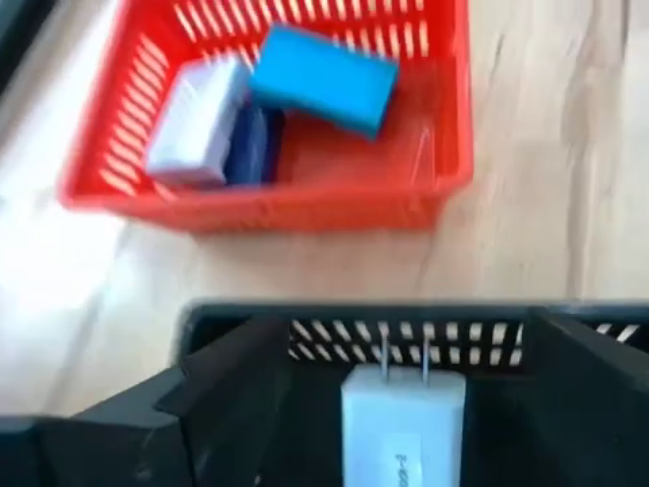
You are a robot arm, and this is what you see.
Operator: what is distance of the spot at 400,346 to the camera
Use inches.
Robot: Around 5.5 in.
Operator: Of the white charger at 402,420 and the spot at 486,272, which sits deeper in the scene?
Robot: The spot at 486,272.
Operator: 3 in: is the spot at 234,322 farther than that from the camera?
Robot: Yes
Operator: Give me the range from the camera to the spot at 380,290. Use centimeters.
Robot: 18.1 cm from the camera.
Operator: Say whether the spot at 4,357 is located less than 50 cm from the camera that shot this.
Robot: Yes
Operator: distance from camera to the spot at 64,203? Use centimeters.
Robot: 17.3 cm from the camera.
